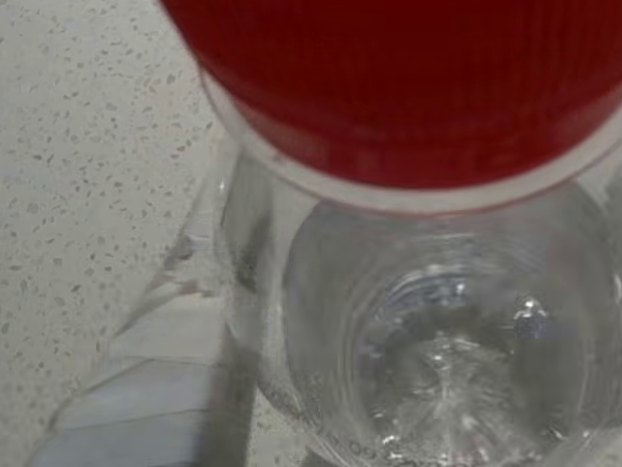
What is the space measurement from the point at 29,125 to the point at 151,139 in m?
0.062

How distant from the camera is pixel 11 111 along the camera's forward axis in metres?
0.313

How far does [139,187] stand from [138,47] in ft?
0.240

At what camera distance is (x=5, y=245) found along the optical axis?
28.7cm

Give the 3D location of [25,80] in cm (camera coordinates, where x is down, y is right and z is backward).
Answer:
(-7.2, -13.3, -31.8)

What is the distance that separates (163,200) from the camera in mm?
277

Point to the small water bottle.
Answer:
(445, 338)

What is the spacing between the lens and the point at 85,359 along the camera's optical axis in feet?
0.844

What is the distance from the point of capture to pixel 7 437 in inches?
10.05

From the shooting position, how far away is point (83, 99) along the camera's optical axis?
0.305 meters

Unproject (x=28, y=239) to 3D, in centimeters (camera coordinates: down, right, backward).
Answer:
(0.2, -11.7, -28.6)

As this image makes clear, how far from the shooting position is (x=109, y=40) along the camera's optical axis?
1.034 ft

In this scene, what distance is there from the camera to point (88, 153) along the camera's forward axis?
0.294 m

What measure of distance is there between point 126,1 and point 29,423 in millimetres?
196
